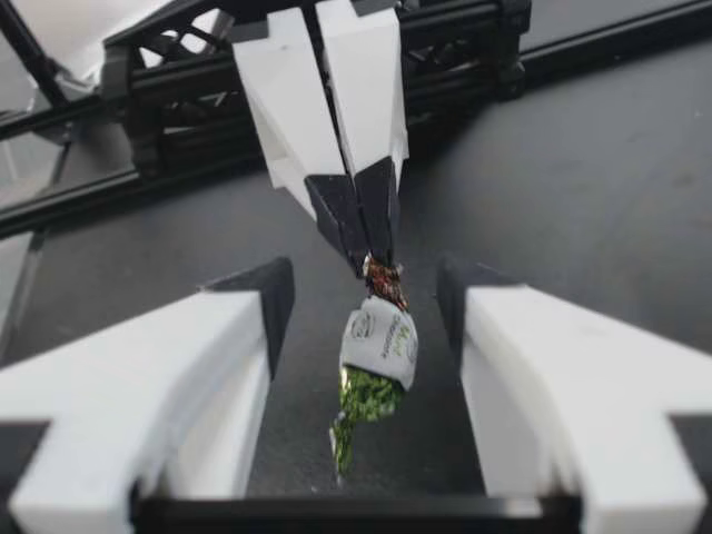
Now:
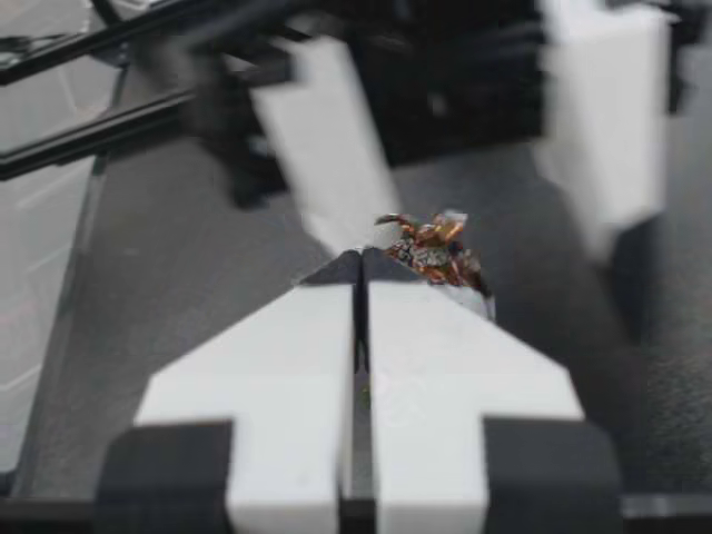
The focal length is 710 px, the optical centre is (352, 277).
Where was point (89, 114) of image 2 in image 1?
[29, 191]
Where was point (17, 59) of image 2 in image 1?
out of view
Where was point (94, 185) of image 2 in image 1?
[30, 260]
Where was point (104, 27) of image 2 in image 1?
[49, 106]
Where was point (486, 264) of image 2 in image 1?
hidden
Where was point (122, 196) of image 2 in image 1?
[58, 272]
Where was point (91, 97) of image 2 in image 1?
[33, 174]
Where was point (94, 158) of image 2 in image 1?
[31, 234]
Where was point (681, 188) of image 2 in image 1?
[578, 280]
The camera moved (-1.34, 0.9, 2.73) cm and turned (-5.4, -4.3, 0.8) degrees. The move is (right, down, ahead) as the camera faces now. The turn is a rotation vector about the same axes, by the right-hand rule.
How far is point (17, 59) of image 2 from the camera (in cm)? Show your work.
Same point in image 1: out of view, so can't triangulate
Depth ≈ 74.3 cm
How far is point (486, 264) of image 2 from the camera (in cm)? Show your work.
Same point in image 1: hidden, so can't triangulate
Depth ≈ 41.7 cm
